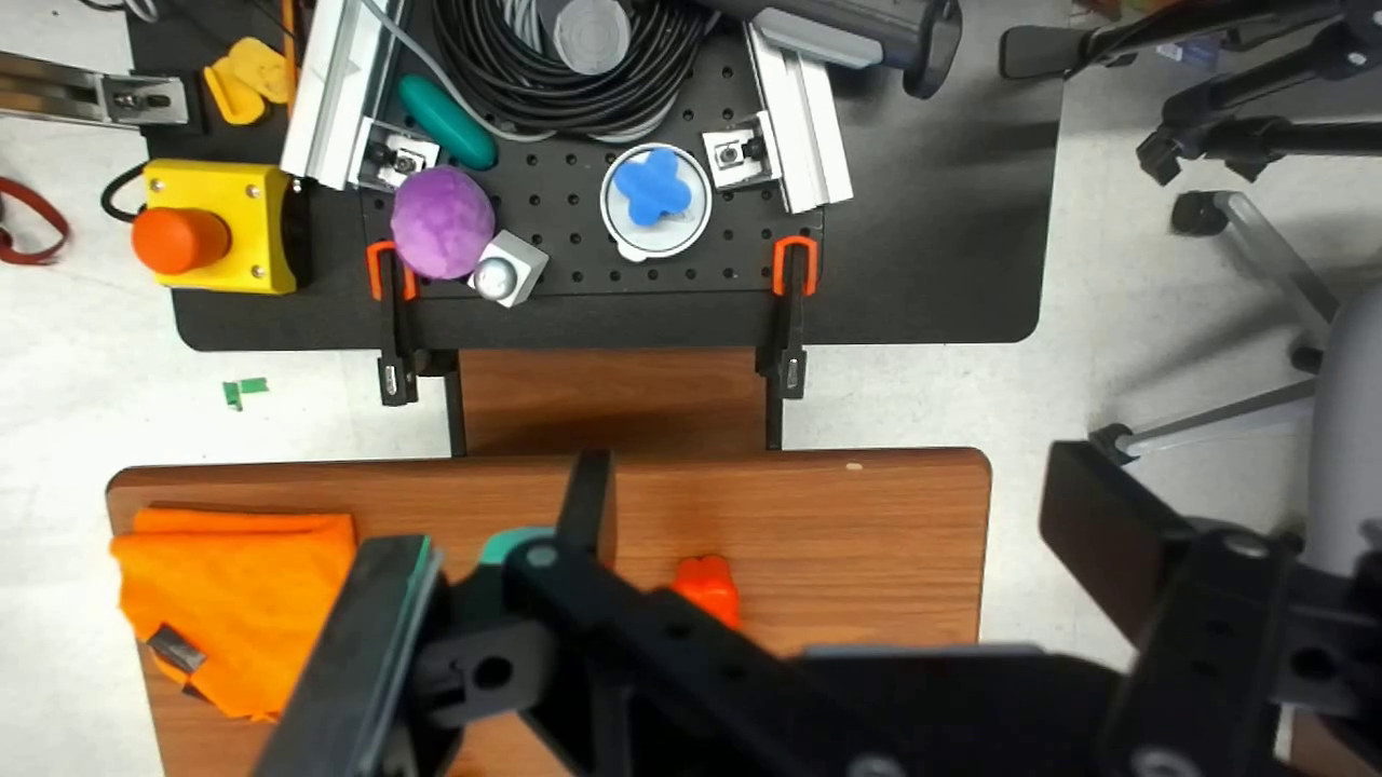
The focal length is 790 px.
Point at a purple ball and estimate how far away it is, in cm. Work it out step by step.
Position in the image: (444, 212)
Opposite edges: (443, 166), (443, 278)
Size in pixels = 278 - 166 = 112 px
Physical size: about 6.7 cm
Distance = focal length * physical size / size in pixels = 790 * 6.7 / 112 = 47.3 cm
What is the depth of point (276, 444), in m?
1.363
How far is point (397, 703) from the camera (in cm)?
8.8
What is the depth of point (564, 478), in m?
0.536
